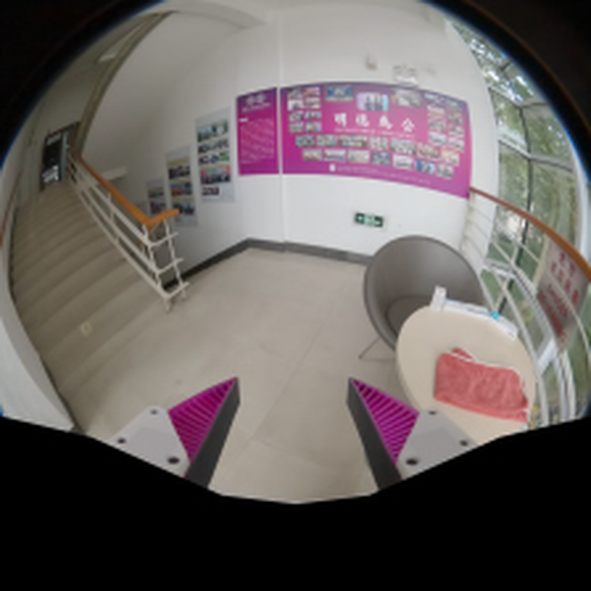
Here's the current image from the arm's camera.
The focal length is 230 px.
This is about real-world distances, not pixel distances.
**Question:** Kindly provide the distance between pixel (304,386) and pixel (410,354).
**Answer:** approx. 0.95 metres

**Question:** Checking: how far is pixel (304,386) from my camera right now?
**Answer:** approx. 1.39 metres

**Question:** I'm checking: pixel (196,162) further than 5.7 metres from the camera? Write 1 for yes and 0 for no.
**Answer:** 0

